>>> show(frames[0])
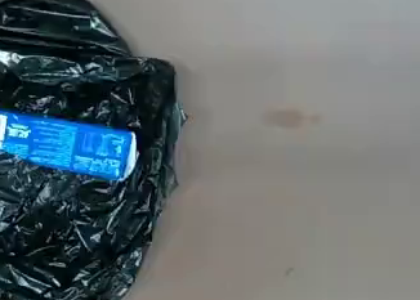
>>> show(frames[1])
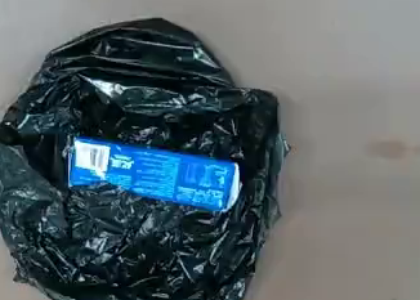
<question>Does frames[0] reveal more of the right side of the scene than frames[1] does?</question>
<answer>yes</answer>
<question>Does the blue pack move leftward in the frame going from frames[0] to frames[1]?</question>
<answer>no</answer>
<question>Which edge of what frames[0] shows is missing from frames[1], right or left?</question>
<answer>right</answer>
